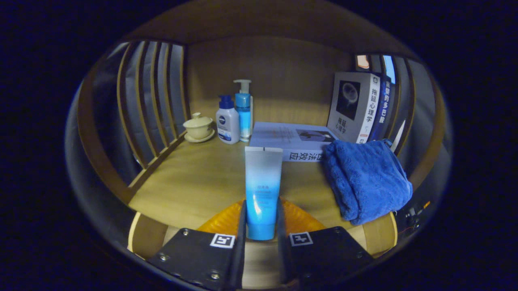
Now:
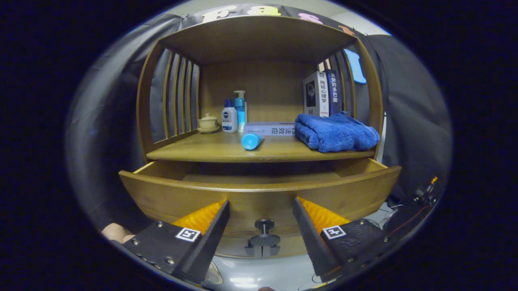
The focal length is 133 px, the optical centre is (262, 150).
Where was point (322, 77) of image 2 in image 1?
[376, 84]
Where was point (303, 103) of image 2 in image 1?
[330, 103]
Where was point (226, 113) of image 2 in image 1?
[222, 117]
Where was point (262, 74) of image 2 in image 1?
[278, 56]
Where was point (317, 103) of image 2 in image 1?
[359, 119]
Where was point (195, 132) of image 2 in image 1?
[181, 141]
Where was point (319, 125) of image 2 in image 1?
[368, 195]
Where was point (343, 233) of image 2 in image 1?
on the gripper
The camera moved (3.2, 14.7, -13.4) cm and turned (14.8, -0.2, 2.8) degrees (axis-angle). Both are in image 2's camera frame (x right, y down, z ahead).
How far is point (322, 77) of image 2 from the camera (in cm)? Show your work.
Same point in image 1: (376, 84)
Lens distortion: too large to triangulate
Depth by eye ≈ 33.0 cm
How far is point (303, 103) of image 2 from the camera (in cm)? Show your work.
Same point in image 1: (330, 103)
Lens distortion: too large to triangulate
Depth by eye ≈ 51.8 cm
